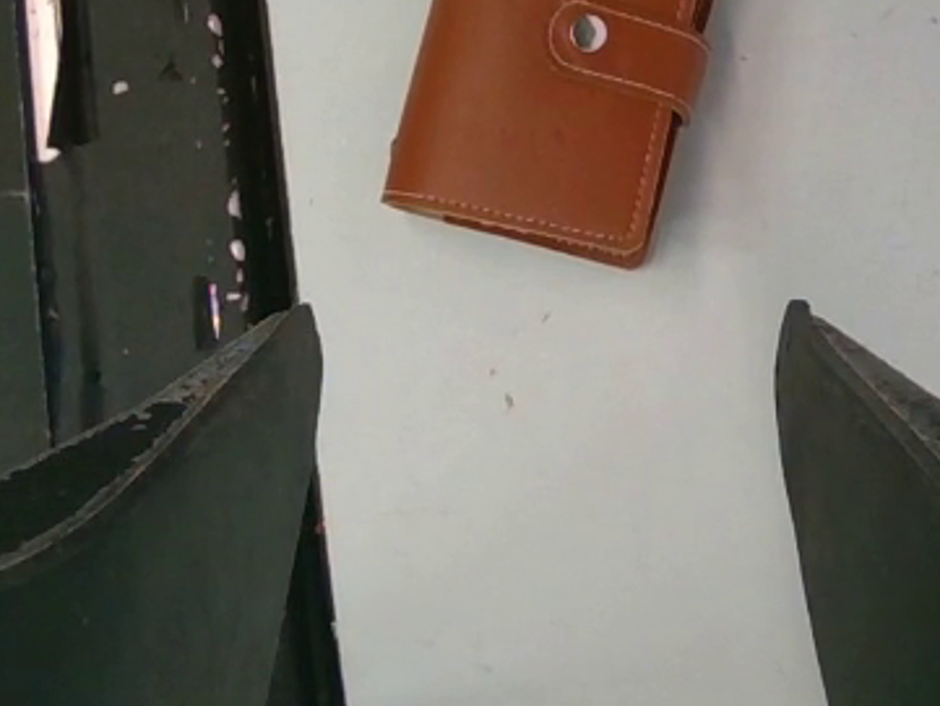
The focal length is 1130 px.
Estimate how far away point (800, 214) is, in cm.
30.6
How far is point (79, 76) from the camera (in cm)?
33.2
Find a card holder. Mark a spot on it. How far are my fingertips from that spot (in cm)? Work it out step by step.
Where the fingertips would meet: at (544, 339), depth ≈ 14.9 cm
Card holder: at (558, 74), depth ≈ 28.9 cm
Forward = object depth − fingertip depth = 28.9 − 14.9 = 14.0 cm
Right of the fingertips ≈ 0.2 cm
Down from the fingertips ≈ -5.2 cm
Distance = √(forward² + right² + down²) = √(14.0² + 0.2² + (-5.2)²) = 14.9 cm
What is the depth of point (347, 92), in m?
0.323
